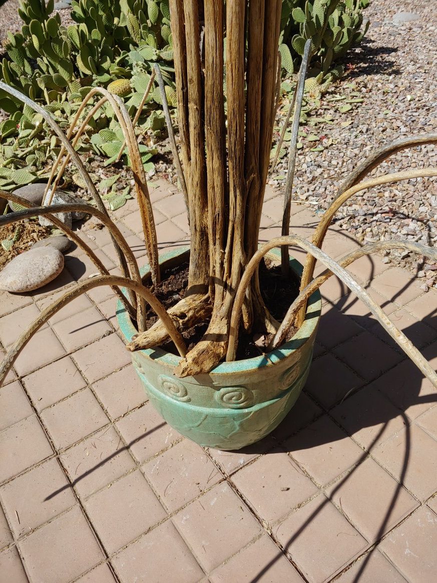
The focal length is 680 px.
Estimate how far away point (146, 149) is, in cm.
270.3
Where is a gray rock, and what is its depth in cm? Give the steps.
Location: (63, 216)
Opposite edges: (39, 217), (82, 203)
Size in the image = √((82 − 39)² + (217 − 203)²) = 45 px
Physical size ≈ 16.3 cm
Distance from the camera = focal length × physical size / size in the image = 680 × 16.3 / 45 = 246.3 cm
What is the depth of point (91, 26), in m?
3.143
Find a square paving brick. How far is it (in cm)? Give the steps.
Location: (372, 500)
Opposite edges: (340, 479), (402, 519)
Size in the image = √((402 − 340)² + (519 − 479)²) = 74 px
Physical size ≈ 16.1 cm
Distance from the camera = focal length × physical size / size in the image = 680 × 16.1 / 74 = 147.9 cm
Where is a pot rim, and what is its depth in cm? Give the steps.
Location: (235, 363)
Opposite edges: (119, 325), (315, 329)
Size in the image = √((315 − 119)² + (329 − 325)²) = 196 px
Physical size ≈ 39.1 cm
Distance from the camera = focal length × physical size / size in the image = 680 × 39.1 / 196 = 135.7 cm
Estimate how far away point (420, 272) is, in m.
2.021
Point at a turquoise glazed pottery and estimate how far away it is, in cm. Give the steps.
Location: (227, 385)
Opposite edges: (145, 387), (308, 373)
Size in the image = √((308 − 145)² + (387 − 373)²) = 164 px
Physical size ≈ 33.3 cm
Distance from the camera = focal length × physical size / size in the image = 680 × 33.3 / 164 = 138.1 cm
